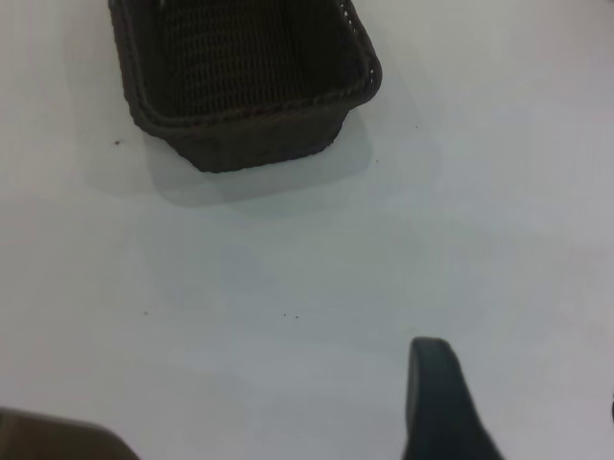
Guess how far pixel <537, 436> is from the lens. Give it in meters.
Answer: 0.423 m
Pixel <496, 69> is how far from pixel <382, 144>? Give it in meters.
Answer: 0.165 m
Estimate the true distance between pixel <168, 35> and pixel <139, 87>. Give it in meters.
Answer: 0.189 m
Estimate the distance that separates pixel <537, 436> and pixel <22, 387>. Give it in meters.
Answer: 0.370 m
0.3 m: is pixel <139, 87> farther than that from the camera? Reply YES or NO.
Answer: YES
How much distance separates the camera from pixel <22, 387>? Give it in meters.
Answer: 0.420 m
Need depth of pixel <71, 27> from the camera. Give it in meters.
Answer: 0.607 m
